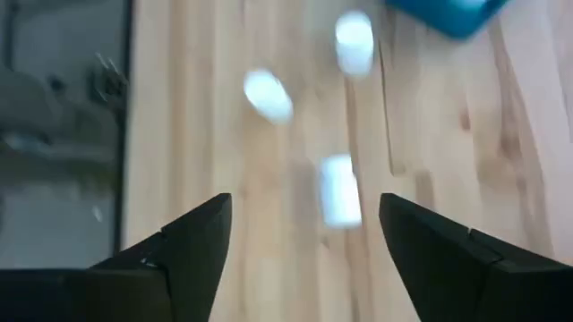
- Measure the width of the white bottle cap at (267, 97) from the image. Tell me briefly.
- Something like 0.038 metres.
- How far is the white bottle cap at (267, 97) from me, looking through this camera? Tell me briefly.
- 0.306 metres from the camera.
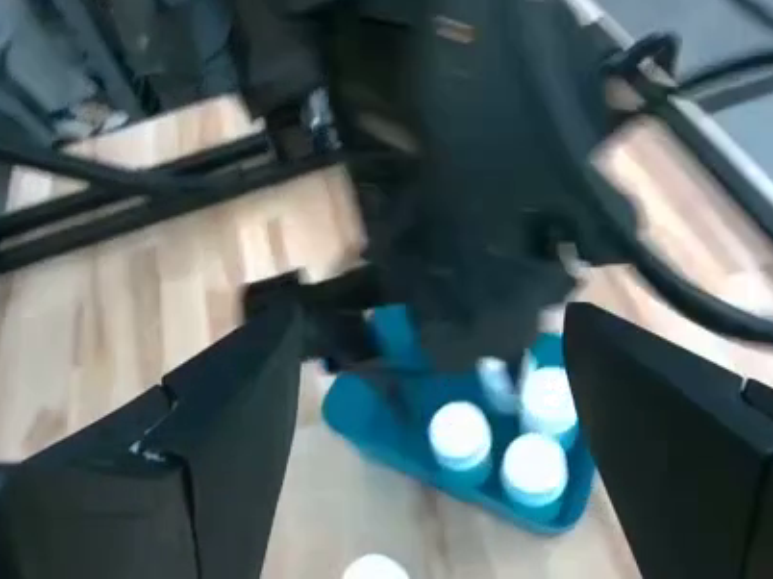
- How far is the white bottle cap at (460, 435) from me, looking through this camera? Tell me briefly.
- 0.408 metres from the camera.
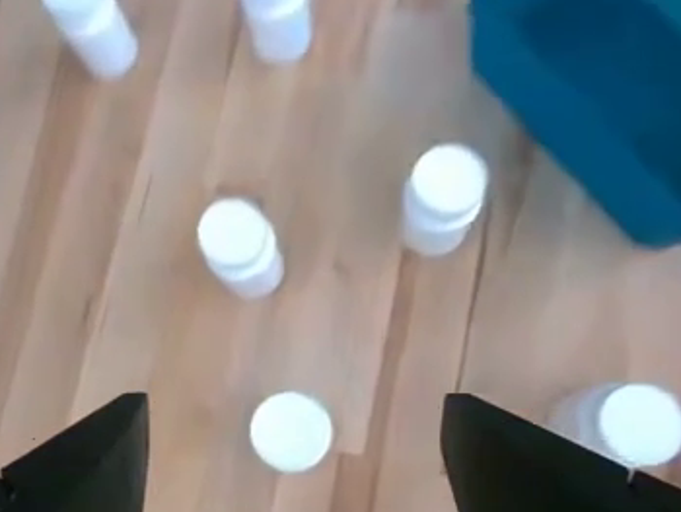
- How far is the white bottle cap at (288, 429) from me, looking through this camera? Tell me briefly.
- 0.299 metres from the camera.
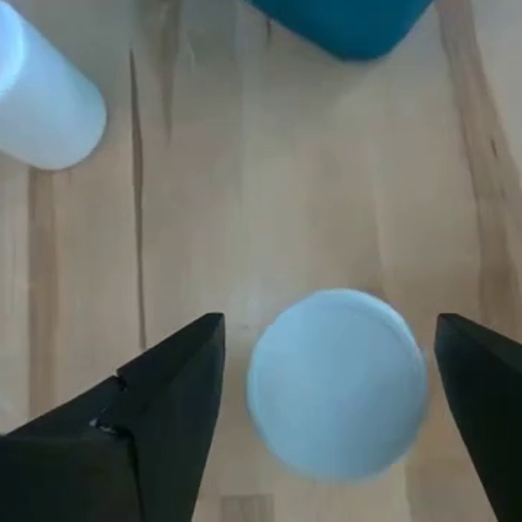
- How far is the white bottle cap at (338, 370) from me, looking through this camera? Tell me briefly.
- 0.088 metres from the camera.
